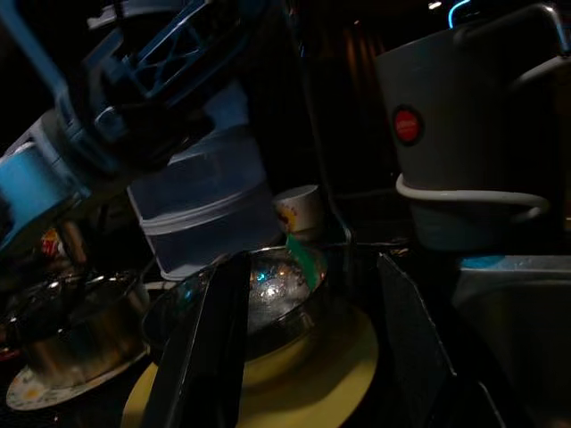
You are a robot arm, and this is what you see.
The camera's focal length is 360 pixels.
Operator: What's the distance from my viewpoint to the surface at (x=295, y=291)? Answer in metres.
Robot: 0.338 m
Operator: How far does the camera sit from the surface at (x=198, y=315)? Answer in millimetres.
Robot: 76 mm
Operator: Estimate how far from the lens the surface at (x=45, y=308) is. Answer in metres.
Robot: 0.454 m
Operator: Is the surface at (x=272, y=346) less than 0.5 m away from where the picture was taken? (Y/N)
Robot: Y
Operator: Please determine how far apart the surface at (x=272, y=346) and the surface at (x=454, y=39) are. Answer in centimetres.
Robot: 32.4 cm
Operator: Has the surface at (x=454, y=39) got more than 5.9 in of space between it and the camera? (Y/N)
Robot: Y
